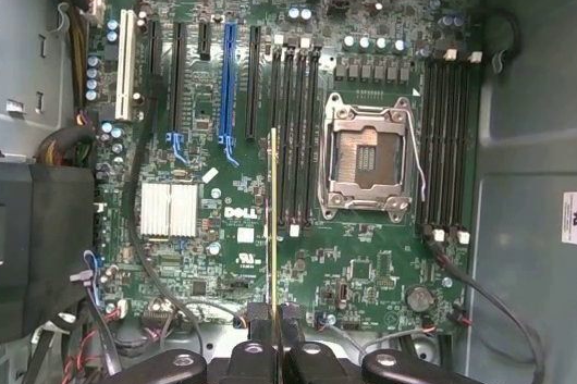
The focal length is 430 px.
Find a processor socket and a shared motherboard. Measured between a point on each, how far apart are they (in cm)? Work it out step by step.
Processor socket: at (366, 169), depth ~ 35.1 cm
Shared motherboard: at (360, 71), depth ~ 34.8 cm
Offset in the image plane ~ 8.0 cm
Depth offset = 35.1 - 34.8 = 0.3 cm
Straight-line distance = sqrt(offset in the image plane**2 + depth offset**2) = sqrt(8.0**2 + 0.3**2) = 8.0 cm
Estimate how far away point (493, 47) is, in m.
0.339
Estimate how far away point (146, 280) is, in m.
0.355
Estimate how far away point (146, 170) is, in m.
0.352
